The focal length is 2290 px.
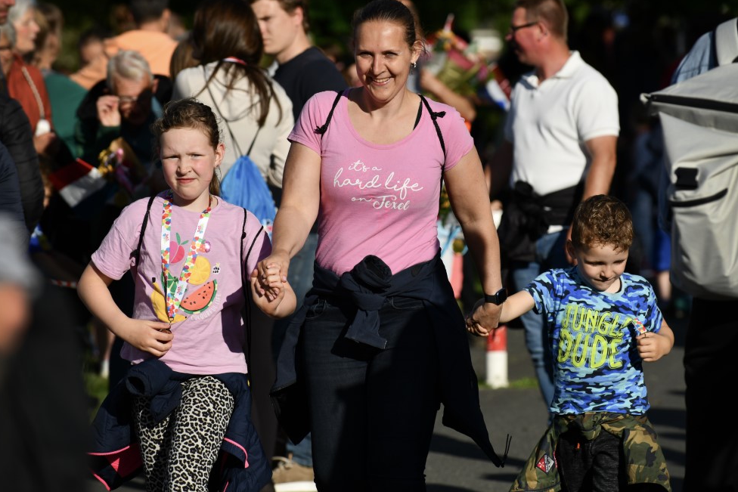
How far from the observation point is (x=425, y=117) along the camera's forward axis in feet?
27.6

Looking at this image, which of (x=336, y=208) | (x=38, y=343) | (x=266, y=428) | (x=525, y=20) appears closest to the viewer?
(x=38, y=343)

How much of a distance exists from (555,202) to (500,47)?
23855 mm

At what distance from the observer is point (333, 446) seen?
26.9 feet

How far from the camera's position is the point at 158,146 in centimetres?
936

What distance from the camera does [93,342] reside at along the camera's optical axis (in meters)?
18.4

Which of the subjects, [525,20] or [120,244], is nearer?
[120,244]

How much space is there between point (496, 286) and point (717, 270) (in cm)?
178

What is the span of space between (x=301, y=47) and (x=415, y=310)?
3966 mm

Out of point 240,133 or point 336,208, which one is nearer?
point 336,208

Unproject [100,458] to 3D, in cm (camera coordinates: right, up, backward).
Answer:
(-102, -81, -871)

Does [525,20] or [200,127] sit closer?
[200,127]

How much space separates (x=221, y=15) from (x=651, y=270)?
16.5 metres

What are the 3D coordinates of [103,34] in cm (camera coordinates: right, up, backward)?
(-242, 193, -2085)

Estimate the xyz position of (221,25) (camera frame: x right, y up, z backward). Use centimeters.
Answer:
(-70, 105, -1090)

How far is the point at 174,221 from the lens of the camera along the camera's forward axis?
880cm

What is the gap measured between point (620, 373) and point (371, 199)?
131 cm

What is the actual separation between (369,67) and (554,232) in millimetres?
3822

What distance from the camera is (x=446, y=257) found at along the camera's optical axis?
620 inches

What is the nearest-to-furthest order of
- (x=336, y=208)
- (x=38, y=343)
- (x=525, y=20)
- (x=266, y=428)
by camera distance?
(x=38, y=343)
(x=336, y=208)
(x=266, y=428)
(x=525, y=20)

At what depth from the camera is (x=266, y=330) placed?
10.5 metres

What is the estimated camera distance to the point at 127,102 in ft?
39.8

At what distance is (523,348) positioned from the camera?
20.4m
